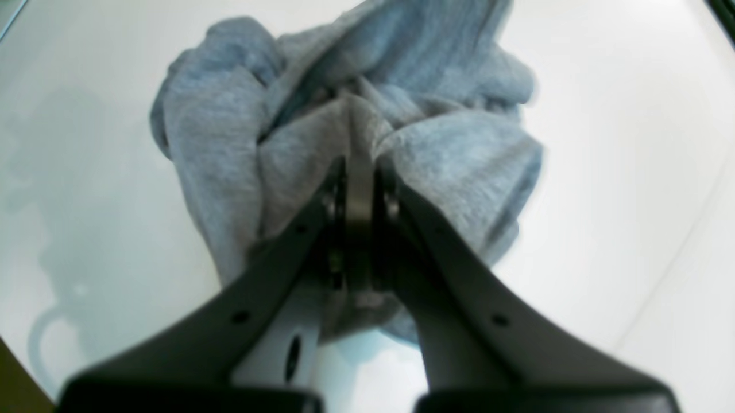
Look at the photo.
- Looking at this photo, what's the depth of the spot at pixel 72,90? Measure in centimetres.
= 25.8
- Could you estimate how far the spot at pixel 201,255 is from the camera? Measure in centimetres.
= 24.0
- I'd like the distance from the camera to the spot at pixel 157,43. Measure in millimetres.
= 257
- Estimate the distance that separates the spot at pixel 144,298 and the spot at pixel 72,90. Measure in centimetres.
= 18.4
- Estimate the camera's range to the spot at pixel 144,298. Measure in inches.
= 9.4
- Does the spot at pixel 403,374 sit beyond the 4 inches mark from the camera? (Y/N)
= Y
